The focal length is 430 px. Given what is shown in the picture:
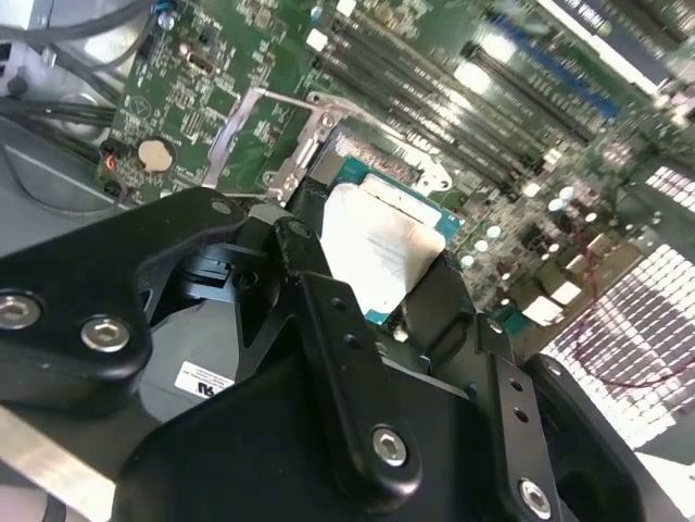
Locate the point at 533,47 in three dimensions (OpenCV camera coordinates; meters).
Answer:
(0.098, -0.110, 0.222)

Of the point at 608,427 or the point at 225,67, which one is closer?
the point at 608,427

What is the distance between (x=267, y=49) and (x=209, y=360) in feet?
0.56

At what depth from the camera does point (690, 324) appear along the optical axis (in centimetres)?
26.6

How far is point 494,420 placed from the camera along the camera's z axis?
0.08m

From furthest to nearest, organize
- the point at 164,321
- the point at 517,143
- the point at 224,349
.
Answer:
the point at 517,143, the point at 224,349, the point at 164,321

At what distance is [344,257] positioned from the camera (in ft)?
0.49

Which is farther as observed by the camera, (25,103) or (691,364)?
(691,364)

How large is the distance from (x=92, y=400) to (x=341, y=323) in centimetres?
4.3

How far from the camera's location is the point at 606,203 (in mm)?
278

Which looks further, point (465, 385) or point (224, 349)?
point (224, 349)

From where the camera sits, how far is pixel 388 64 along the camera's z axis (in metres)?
0.24

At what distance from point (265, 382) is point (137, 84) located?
235 mm

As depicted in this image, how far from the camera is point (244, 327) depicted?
108 mm

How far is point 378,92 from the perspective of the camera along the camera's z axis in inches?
9.60

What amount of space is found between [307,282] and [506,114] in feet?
0.68

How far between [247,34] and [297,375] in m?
0.21

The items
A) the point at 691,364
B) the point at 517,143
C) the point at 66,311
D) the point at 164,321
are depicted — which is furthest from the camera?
the point at 691,364

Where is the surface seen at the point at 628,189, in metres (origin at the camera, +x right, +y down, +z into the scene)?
(0.180, -0.043, 0.272)

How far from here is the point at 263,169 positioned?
27.0cm

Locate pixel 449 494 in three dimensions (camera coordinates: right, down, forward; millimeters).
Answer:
(17, 39, 70)

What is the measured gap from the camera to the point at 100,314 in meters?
0.07

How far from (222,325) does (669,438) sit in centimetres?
23.2
